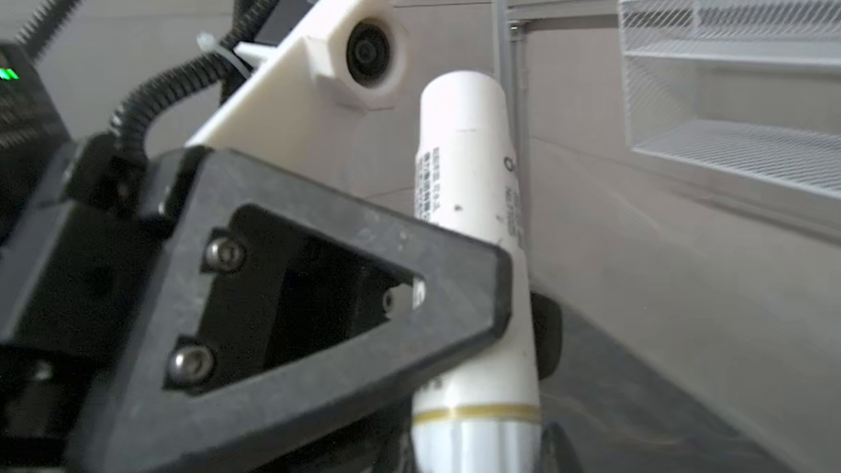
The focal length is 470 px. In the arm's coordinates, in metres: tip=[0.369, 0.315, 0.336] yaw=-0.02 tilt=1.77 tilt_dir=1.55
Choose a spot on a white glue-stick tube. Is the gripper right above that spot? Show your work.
White glue-stick tube: at (477, 411)
Where the gripper would land: (477, 446)
Offset right in the image ≈ 0.000 m
Offset up in the image ≈ -0.009 m (measured in the arm's xy plane; from this camera angle, the point appears above the landing spot)
Image right, in the arm's axes = (cos(yaw), sin(yaw)) = (cos(-0.02), sin(-0.02)) = (1.000, -0.020)
Image up, in the arm's axes = (-sin(yaw), cos(yaw)) = (0.020, 1.000)
Move = offset right × image right + offset up × image up = 0.000 × (1.000, -0.020) + (-0.009) × (0.020, 1.000) = (0.000, -0.009) m
Target = tip + move = (0.369, 0.315) + (0.000, -0.009) = (0.369, 0.306) m
Distance to move = √(0.000² + (-0.009)²) = 0.009 m
Lined up (within 0.02 m)? 0.009 < 0.02, so yes
